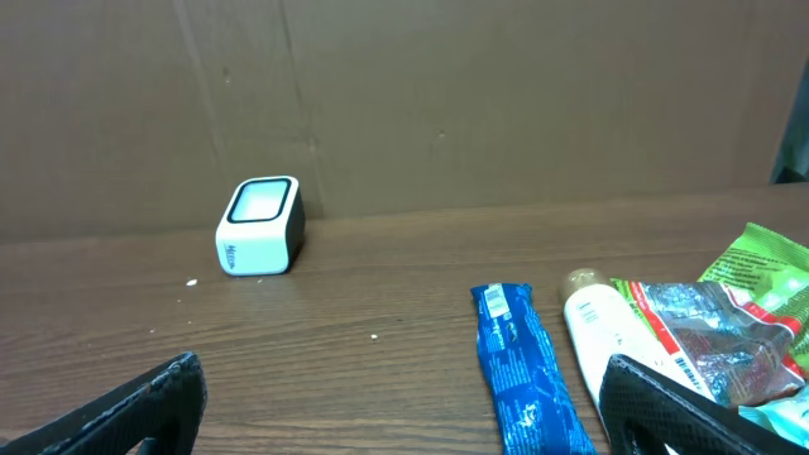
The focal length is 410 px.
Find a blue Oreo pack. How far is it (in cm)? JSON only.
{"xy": [537, 418], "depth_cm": 25.2}
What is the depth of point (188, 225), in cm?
68.6
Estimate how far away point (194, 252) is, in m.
0.593
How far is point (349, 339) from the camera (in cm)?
38.6
